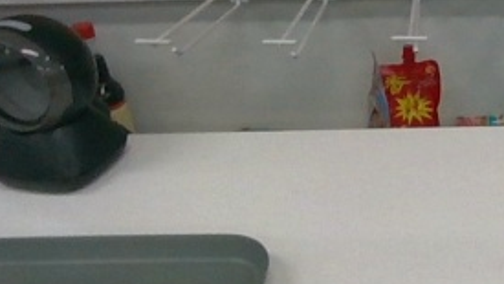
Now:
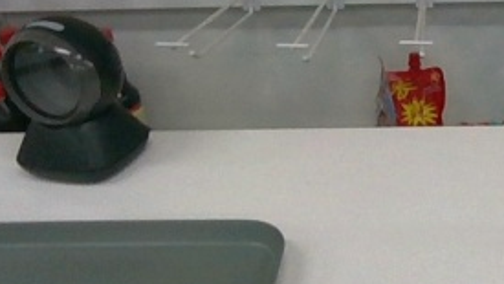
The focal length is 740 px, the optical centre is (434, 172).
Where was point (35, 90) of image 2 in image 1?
[3, 94]
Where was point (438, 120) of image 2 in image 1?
[434, 114]
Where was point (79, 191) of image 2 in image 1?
[51, 202]
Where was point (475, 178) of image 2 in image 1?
[472, 185]
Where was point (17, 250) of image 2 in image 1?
out of view
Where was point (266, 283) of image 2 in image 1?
out of view
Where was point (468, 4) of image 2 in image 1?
out of view
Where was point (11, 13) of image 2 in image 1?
out of view
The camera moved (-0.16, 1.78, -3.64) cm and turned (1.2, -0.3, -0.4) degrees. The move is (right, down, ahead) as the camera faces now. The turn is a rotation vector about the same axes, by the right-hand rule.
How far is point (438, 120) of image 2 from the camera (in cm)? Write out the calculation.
In image 1: (434, 114)
Lens distortion: small
Corrected for the turn = (434, 114) rotated by (-1.2, 0.3, 0.4) degrees = (438, 130)
Disparity in y = 130 - 120 = 10 px
Pixels from centre = 130 - 172 = -42 px
Depth = (focal length · move down - pixels from centre · move ahead) / disparity = (740 · 1.78 - (-42) · (-3.64)) / 10 = (1317.2 - 152.88) / 10 = 1164.32 / 10 = 116.4 cm
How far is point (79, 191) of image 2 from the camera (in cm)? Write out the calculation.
In image 1: (51, 202)
Lens distortion: small
Corrected for the turn = (51, 202) rotated by (-1.2, 0.3, 0.4) degrees = (55, 215)
Disparity in x = 55 - 79 = -24 px
Pixels from centre = 55 - 434 = -379 px
Depth = (focal length · move right - pixels from centre · move ahead) / disparity = (740 · (-0.16) - (-379) · (-3.64)) / (-24) = (-118.4 - 1379.56) / (-24) = -1497.96 / (-24) = 62.4 cm
